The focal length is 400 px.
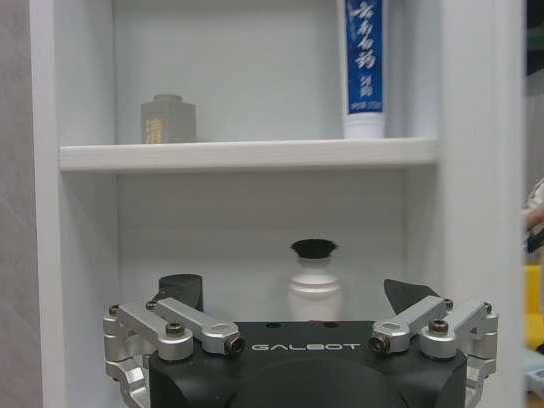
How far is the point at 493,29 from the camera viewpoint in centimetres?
23.2

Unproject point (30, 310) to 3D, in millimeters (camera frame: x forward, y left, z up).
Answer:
(392, 242, -107)

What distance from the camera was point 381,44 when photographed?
0.303m

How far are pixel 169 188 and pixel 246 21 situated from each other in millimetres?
169

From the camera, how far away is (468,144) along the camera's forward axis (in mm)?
238

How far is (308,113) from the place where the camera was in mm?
356

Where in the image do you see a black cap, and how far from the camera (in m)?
(313, 249), 0.298 m

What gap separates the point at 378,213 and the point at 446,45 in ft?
0.527

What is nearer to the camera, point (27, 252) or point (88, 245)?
point (88, 245)

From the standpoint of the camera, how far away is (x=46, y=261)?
28.1 centimetres

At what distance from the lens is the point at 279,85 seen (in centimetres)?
35.6

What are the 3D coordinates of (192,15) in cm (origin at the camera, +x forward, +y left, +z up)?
(35.8, 7.3, 17.4)

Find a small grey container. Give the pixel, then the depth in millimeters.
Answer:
[169,120], 305 millimeters

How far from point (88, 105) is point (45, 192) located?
0.276 ft

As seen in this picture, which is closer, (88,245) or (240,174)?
(88,245)

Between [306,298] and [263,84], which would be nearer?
[306,298]

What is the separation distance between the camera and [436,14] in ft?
0.818

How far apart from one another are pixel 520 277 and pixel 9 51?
0.475 m

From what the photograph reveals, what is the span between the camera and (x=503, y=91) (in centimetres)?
23.3
